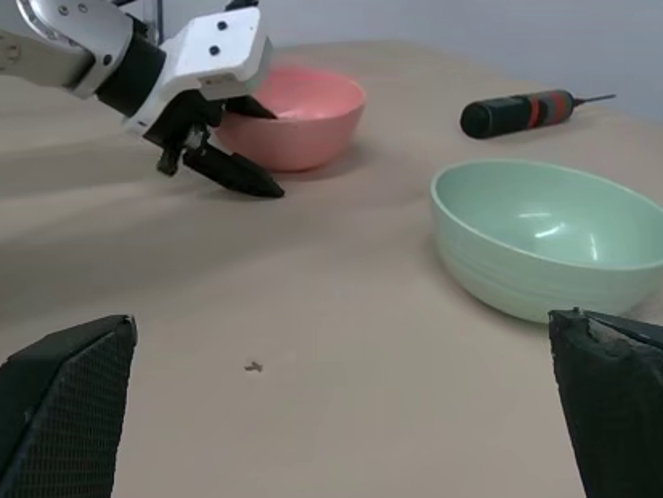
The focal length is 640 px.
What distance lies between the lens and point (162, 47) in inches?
15.36

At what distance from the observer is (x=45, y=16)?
0.33 m

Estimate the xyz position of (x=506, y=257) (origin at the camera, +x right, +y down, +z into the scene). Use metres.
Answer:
(0.081, 0.004, 0.302)

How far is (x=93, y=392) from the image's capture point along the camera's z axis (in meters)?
0.08

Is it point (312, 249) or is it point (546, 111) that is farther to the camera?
point (546, 111)

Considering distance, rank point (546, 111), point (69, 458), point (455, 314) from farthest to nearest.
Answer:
point (546, 111)
point (455, 314)
point (69, 458)

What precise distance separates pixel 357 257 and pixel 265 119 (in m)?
0.12

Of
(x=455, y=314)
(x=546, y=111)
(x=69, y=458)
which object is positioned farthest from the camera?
(x=546, y=111)

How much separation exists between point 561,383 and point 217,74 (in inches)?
12.01

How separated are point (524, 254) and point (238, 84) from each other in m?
0.19

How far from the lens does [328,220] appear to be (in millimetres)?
426

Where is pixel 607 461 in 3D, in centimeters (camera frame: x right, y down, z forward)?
(3.6, 2.8, 8.4)

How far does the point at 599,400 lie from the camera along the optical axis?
86 mm

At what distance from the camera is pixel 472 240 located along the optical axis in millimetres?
309

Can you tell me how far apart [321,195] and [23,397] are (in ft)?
1.31

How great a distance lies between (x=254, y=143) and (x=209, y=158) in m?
0.05

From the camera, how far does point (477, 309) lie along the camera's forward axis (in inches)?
13.75

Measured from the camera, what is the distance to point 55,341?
8.1 centimetres

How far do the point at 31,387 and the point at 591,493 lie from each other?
0.247 ft

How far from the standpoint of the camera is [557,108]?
0.63m

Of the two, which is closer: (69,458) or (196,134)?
(69,458)

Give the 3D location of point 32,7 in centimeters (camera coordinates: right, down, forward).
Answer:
(-15.8, -12.8, 32.6)
